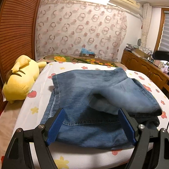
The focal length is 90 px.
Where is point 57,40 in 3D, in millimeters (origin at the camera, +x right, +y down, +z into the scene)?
(-646, -1047, 1731)

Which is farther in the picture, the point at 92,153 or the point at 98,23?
the point at 98,23

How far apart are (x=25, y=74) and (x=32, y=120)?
41.2 cm

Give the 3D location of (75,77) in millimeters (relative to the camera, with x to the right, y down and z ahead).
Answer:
(-26, -19, 243)

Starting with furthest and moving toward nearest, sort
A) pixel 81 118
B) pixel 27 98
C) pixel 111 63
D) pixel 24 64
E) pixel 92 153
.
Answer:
pixel 111 63, pixel 24 64, pixel 27 98, pixel 81 118, pixel 92 153

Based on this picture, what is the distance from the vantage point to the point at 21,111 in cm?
16.9

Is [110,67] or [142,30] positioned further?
[142,30]

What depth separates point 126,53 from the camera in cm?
197.0

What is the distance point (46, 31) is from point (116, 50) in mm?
1836

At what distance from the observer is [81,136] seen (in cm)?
13.1

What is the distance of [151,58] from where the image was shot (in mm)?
1417

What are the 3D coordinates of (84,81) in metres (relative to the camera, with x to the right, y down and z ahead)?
(0.001, -0.008, 0.246)

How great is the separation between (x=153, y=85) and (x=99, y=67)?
0.36 metres

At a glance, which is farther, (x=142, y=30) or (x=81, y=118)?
(x=142, y=30)

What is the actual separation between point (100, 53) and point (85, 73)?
1973 mm

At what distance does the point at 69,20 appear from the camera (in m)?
1.51

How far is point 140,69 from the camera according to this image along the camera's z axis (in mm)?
1502

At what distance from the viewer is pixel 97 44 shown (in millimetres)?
1928

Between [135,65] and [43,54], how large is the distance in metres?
2.24

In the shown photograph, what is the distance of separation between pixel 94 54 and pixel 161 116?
185.8 cm

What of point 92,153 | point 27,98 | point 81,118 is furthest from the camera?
point 27,98

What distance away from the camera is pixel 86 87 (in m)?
0.23

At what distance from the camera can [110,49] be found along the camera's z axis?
78.81 inches
